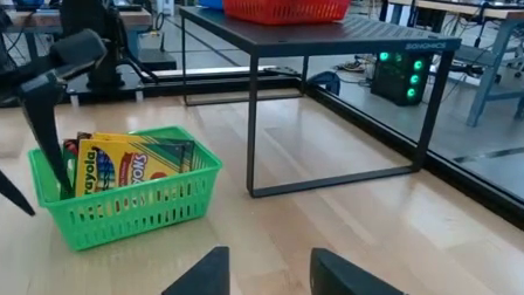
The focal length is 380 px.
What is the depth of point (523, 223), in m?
0.37
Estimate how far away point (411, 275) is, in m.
0.31
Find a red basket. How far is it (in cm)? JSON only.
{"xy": [266, 7], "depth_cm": 41.6}
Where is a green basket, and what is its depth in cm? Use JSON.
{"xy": [98, 218], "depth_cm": 31.2}
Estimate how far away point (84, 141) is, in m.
0.36
